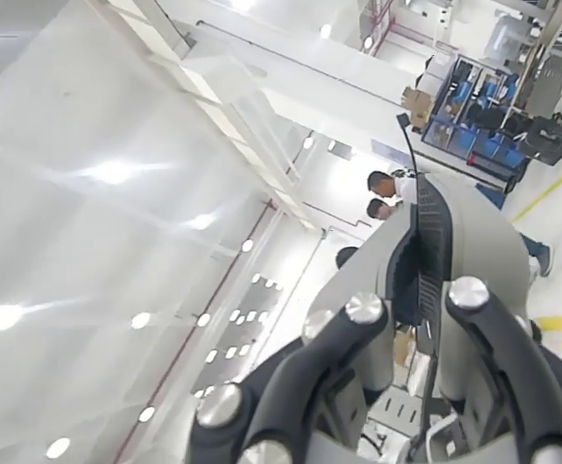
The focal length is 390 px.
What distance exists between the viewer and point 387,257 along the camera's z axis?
101 millimetres

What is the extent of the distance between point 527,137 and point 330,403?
4.129 meters

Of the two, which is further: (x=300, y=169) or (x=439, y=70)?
(x=300, y=169)

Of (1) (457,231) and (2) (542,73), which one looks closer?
(1) (457,231)

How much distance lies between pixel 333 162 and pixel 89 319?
12.020 ft

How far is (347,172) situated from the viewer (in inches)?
251.28

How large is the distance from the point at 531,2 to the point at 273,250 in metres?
5.350

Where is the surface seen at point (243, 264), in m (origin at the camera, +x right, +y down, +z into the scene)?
(-0.505, 0.518, 7.134)

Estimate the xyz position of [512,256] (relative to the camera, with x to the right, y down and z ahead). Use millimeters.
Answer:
(56, 7, 86)

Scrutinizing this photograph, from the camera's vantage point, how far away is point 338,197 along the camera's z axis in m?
6.498

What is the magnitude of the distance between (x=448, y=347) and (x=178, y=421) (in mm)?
7613

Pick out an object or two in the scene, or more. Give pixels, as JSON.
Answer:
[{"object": "black zip tie", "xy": [404, 120]}]

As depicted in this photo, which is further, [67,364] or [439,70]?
[67,364]

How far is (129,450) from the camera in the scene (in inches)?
264.40

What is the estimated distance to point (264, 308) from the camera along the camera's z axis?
23.272 feet

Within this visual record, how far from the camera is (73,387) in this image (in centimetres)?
554.0

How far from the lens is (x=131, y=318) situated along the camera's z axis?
580.6 cm

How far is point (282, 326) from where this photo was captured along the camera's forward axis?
701.3cm
